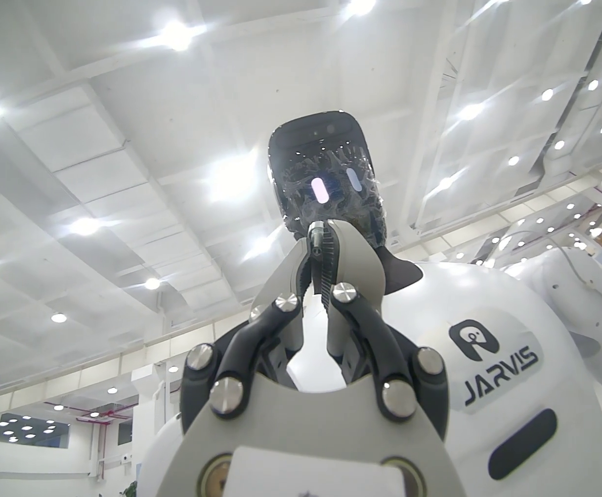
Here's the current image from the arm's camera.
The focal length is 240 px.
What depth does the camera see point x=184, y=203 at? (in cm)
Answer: 443.7
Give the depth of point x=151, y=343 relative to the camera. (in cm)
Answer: 561.5
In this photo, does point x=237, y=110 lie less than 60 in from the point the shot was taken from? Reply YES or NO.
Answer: NO
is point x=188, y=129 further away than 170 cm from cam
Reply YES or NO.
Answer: YES
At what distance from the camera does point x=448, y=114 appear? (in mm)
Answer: 4111
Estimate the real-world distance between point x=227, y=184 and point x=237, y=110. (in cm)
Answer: 125.8
